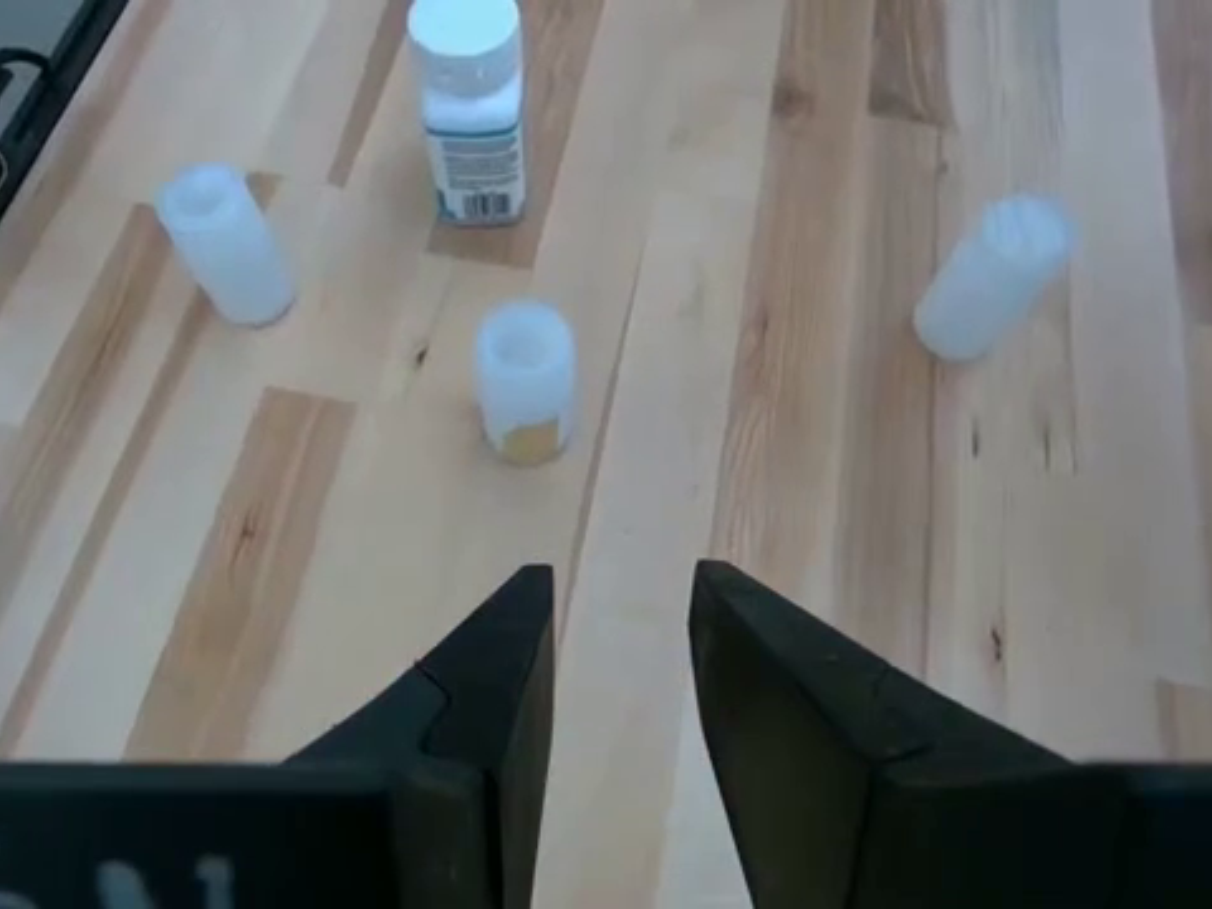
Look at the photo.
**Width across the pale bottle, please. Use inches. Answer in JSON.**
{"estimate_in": 1.3}

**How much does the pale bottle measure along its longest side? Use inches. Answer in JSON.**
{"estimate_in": 2.5}

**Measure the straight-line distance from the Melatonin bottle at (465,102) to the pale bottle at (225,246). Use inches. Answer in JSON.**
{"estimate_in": 3.9}

